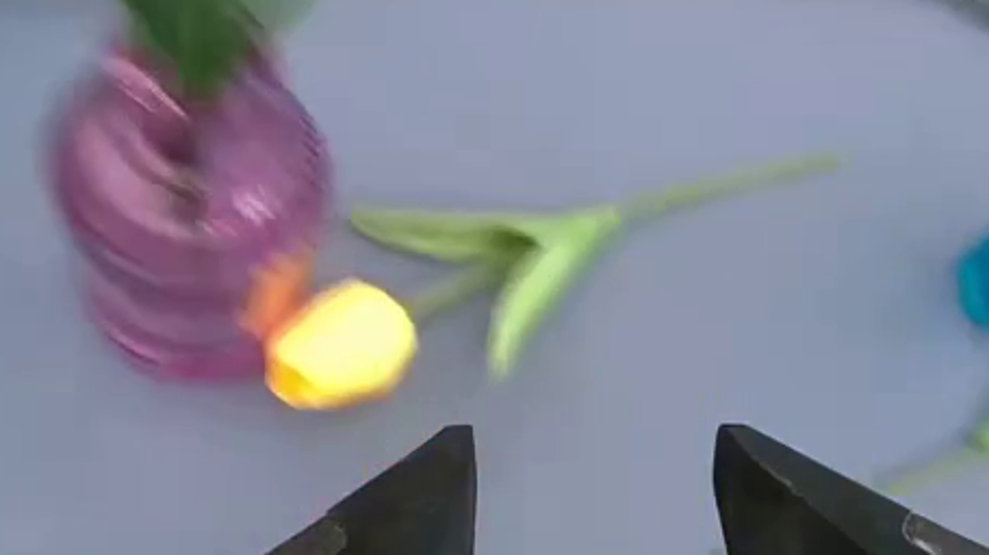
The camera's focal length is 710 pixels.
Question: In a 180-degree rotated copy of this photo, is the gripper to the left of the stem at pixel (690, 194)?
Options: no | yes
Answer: no

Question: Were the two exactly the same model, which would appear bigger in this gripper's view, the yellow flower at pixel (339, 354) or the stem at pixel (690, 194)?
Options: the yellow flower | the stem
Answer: the yellow flower

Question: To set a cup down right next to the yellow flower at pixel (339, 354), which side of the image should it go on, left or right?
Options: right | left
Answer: left

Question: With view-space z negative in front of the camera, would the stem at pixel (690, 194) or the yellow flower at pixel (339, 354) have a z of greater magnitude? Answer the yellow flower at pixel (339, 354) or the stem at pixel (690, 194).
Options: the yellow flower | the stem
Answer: the stem

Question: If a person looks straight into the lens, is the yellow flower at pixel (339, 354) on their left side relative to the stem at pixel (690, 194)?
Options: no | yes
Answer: no

